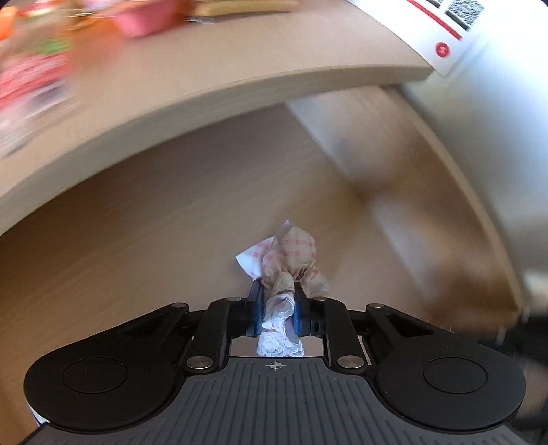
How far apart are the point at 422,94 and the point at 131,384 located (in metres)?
0.247

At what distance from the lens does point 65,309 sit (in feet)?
0.374

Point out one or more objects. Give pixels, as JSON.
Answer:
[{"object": "open drawer", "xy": [136, 223]}]

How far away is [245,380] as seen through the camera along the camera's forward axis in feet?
0.179

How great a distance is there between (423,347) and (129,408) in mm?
79

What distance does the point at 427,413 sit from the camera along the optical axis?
37mm

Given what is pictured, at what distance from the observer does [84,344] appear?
0.181 ft

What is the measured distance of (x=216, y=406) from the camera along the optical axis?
45 mm

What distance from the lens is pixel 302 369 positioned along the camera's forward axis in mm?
59

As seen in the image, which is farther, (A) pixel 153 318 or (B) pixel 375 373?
(A) pixel 153 318

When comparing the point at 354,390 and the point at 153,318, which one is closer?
the point at 354,390

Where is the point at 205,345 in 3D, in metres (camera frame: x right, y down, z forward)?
(-0.021, 0.036, 0.069)

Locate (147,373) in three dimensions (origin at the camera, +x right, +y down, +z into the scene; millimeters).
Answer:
(-33, 38, 51)

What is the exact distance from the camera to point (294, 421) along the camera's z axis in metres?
0.041

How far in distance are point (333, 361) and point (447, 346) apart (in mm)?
36

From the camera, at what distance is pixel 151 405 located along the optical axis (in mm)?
41

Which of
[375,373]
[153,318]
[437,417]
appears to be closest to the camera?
[437,417]
